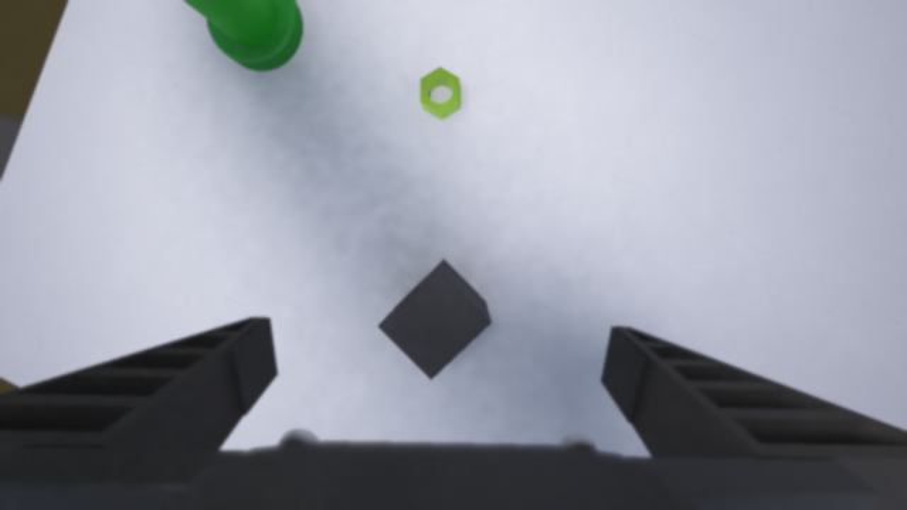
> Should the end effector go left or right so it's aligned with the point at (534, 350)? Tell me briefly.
The point at (534, 350) is positioned to the gripper's right.
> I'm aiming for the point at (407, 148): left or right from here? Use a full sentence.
From the hand's current position, the point at (407, 148) is to the left.
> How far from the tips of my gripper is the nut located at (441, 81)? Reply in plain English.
Straight-line range from the fingertips to the nut located at (441, 81): 311 millimetres.
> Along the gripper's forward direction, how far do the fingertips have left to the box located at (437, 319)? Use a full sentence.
Measured along the approach axis, the fingertips are short of the box located at (437, 319) by 168 millimetres.
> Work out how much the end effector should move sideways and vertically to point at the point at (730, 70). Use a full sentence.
The in-plane displacement between the gripper axis and the point at (730, 70) amounts to 282 millimetres right and 132 millimetres up.
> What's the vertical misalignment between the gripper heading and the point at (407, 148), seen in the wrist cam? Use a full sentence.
According to the wrist camera, the point at (407, 148) sits relative to the claw's center line at 58 millimetres up.
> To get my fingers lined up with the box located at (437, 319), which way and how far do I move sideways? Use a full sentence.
The left/right gap between the gripper fingers and the box located at (437, 319) measures 8 millimetres left.
